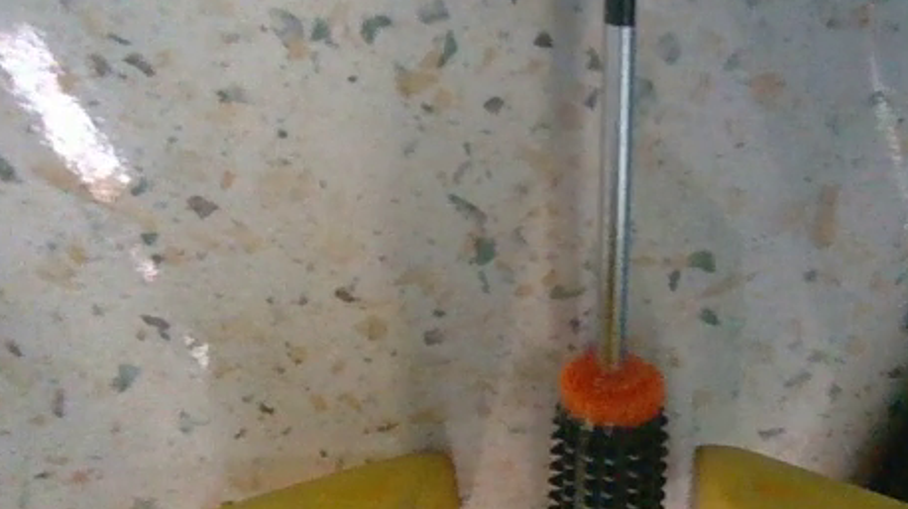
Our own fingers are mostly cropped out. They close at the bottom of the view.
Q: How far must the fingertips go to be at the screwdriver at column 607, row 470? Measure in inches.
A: 0.5 in
